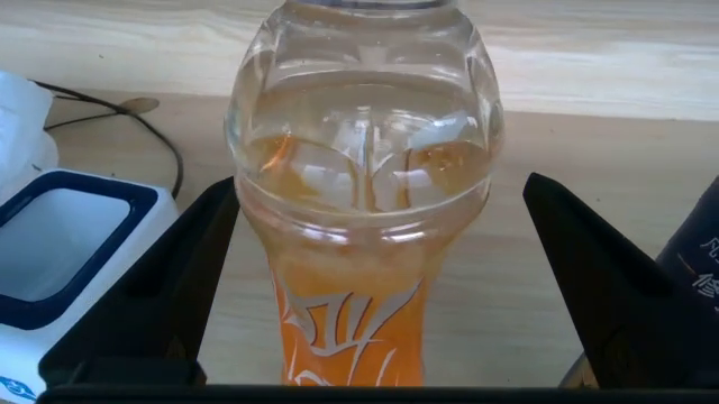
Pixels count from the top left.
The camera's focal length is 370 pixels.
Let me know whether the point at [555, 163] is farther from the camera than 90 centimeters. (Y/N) N
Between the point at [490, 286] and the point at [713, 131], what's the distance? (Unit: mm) 398 millimeters
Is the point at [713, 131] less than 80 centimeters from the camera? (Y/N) Y
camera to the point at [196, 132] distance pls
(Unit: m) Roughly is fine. 0.41 meters
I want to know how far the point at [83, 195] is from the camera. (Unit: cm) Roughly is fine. 21 centimeters
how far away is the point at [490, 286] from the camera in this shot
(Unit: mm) 261 millimeters
